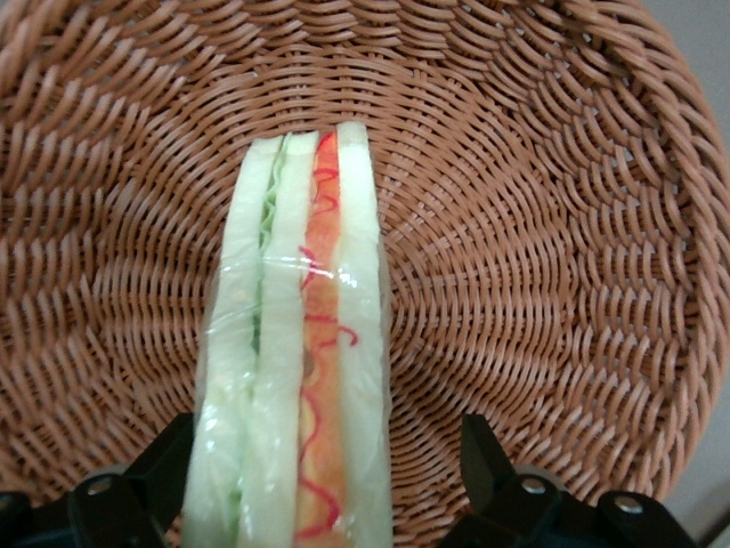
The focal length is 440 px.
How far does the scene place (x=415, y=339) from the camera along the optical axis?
0.20 meters

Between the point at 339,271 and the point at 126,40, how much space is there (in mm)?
117

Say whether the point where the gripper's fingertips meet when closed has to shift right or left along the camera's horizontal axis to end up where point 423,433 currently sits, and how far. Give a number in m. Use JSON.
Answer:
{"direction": "right", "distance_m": 0.039}

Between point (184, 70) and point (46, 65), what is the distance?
0.149ft

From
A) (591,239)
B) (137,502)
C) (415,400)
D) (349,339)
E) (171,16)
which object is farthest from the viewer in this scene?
(415,400)

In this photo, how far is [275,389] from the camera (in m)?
0.12

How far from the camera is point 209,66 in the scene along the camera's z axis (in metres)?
0.18

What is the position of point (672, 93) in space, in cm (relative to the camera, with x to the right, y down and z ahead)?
(10.0, -6.1, 14.5)

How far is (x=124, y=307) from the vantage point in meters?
0.20

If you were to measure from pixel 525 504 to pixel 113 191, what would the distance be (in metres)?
0.20

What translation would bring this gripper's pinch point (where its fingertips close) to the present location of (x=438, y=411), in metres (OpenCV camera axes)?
(0.046, 0.011, 0.050)

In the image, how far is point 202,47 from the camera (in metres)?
0.17

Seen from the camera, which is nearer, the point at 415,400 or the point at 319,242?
the point at 319,242

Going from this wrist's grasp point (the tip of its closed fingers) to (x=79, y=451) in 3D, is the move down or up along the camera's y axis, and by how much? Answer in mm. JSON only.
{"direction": "down", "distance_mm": 22}

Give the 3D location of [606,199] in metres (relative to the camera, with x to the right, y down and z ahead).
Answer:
(0.096, -0.033, 0.178)

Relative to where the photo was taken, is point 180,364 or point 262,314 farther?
point 180,364

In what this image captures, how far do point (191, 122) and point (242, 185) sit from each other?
0.180 feet

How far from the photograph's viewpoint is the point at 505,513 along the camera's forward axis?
95 mm

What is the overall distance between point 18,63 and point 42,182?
43 millimetres

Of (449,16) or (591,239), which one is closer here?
(449,16)

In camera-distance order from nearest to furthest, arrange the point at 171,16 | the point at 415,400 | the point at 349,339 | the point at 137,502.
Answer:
the point at 137,502, the point at 349,339, the point at 171,16, the point at 415,400

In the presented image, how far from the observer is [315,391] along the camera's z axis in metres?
0.12

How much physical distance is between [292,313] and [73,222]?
12.4cm

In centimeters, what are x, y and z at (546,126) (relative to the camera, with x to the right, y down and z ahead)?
(7.3, -6.3, 18.1)

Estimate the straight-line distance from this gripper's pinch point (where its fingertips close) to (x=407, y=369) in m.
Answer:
0.06

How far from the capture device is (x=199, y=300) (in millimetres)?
199

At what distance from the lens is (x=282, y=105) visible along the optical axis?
184mm
